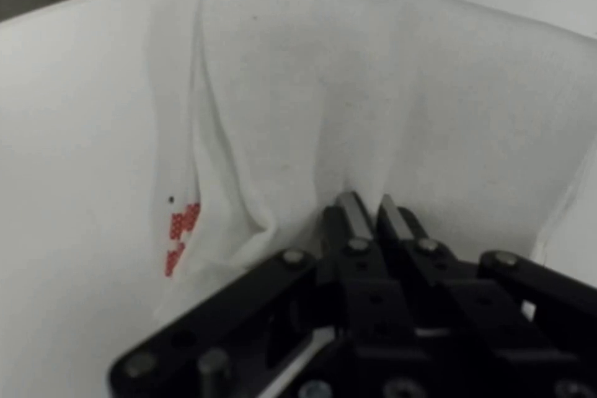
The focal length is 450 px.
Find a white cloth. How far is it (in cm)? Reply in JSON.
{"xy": [377, 90], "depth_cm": 15.4}
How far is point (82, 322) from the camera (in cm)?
17.8
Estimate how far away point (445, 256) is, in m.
0.127
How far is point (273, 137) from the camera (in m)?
0.160
